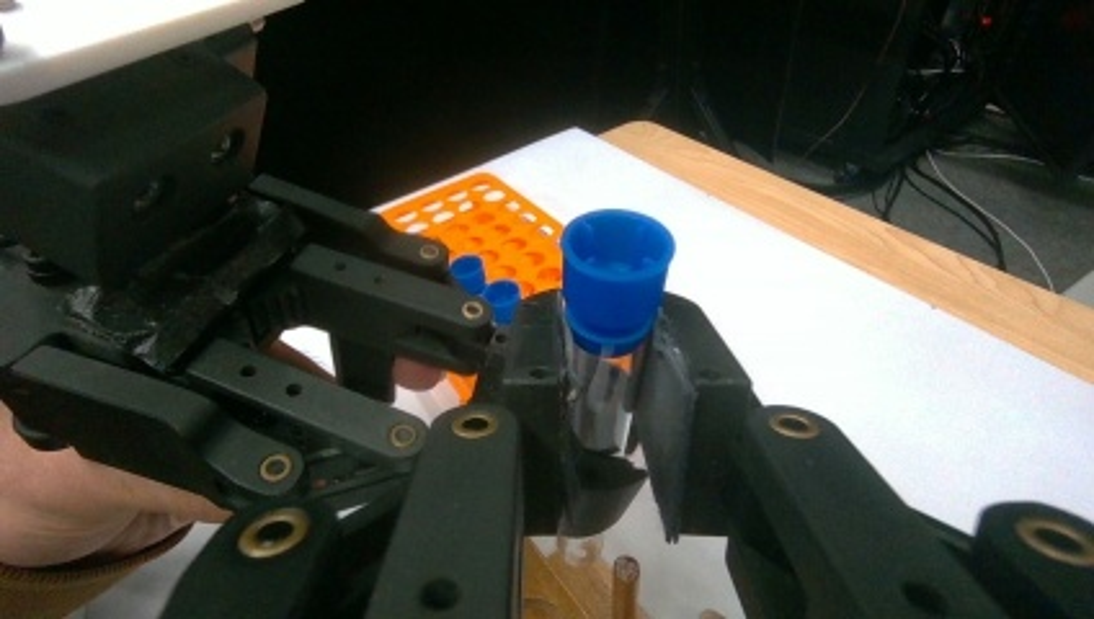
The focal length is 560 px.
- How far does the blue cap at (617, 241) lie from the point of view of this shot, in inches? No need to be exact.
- Close to 3 in.
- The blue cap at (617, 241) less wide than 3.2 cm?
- Yes.
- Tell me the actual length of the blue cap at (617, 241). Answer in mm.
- Best guess, 20 mm.
